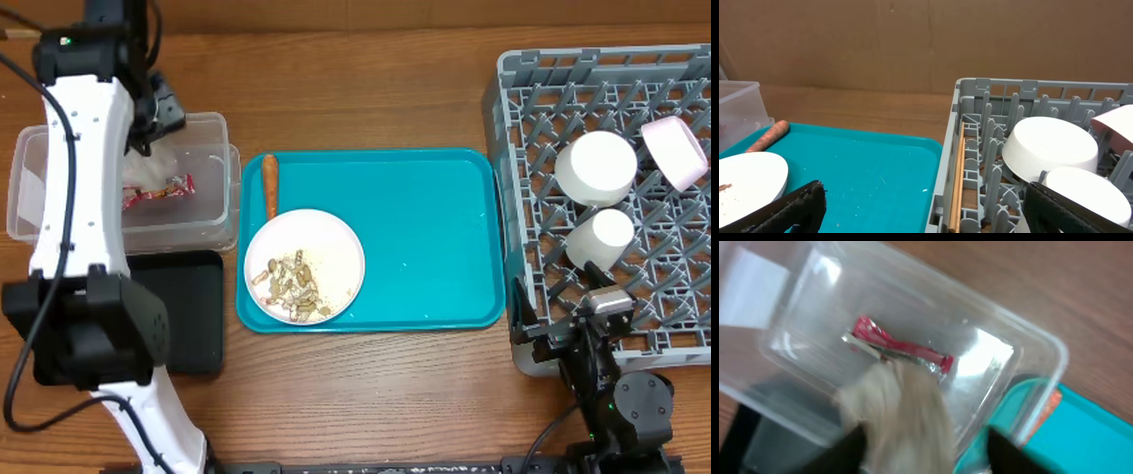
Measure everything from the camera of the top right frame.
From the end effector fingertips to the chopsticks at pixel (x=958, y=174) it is 202 millimeters.
